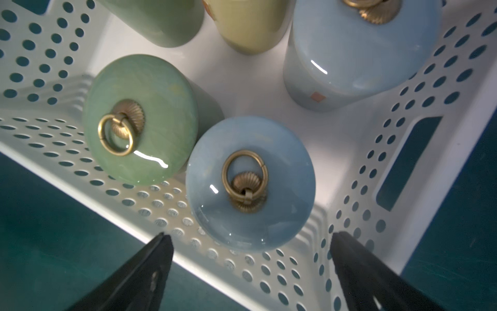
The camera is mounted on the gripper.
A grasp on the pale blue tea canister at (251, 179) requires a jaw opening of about 7.5 centimetres.
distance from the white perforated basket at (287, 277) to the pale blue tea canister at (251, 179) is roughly 9.8 centimetres
